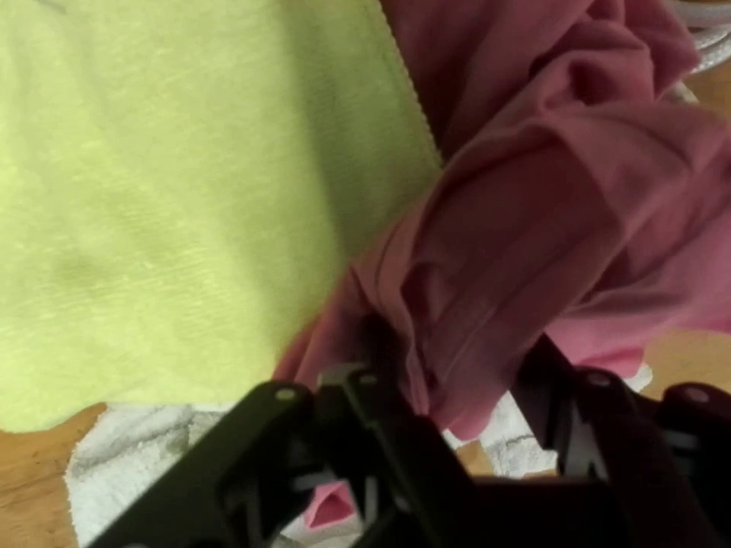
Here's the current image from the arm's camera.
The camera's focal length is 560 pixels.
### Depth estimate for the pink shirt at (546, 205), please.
The pink shirt at (546, 205) sits 5.7 inches from the camera.

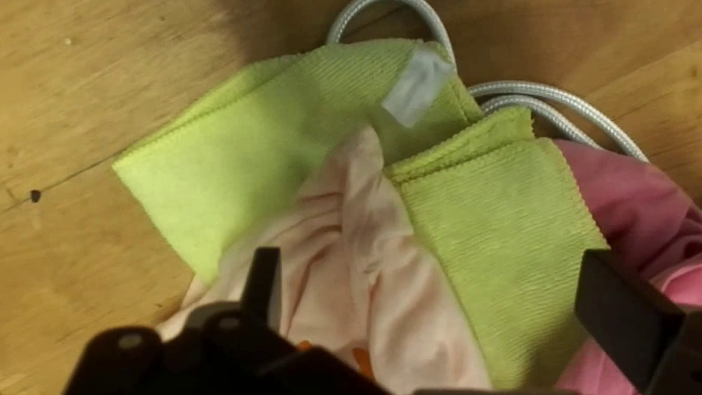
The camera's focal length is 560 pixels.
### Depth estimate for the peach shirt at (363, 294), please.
The peach shirt at (363, 294) sits 8.5 inches from the camera.

